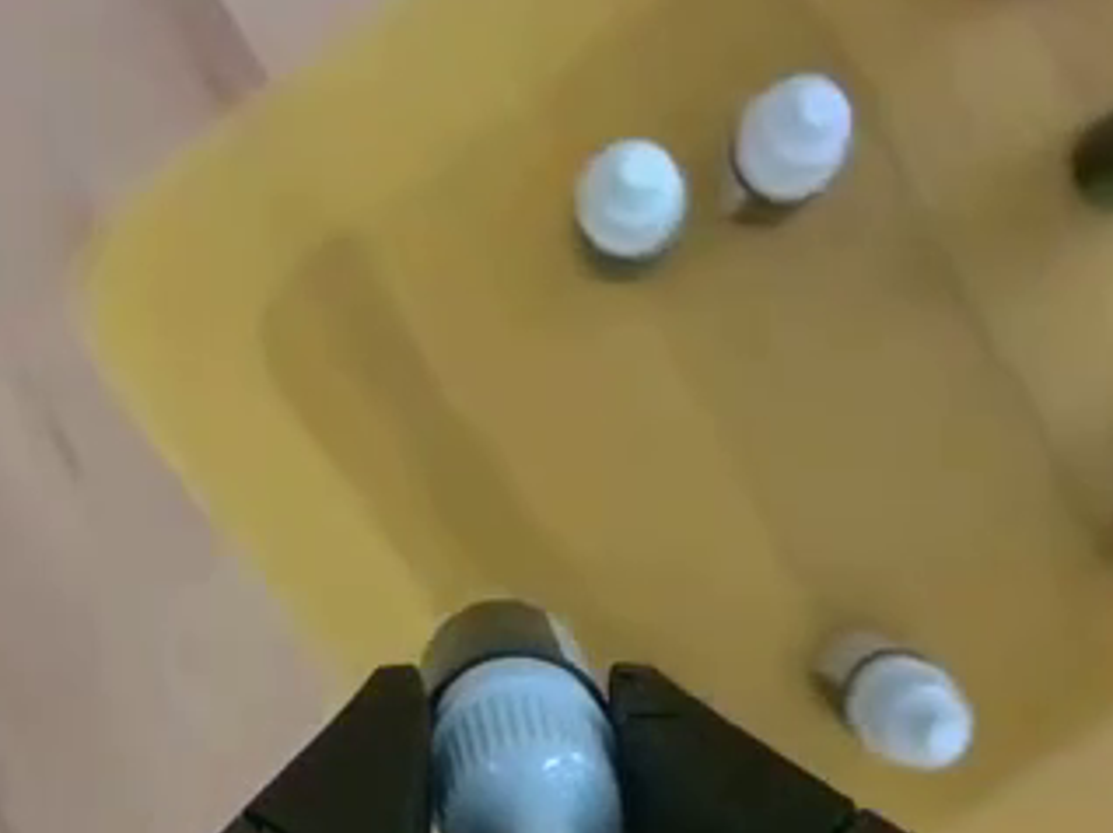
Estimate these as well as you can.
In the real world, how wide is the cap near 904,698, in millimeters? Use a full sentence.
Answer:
The breadth of the cap near 904,698 is about 22 mm.
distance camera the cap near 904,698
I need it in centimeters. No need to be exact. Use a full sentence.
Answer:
The depth of the cap near 904,698 is 19 cm.
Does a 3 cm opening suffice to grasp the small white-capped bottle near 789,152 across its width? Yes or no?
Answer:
yes
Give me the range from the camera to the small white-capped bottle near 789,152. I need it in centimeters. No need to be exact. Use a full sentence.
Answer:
From the viewpoint of this photo, the small white-capped bottle near 789,152 is 18 cm away.
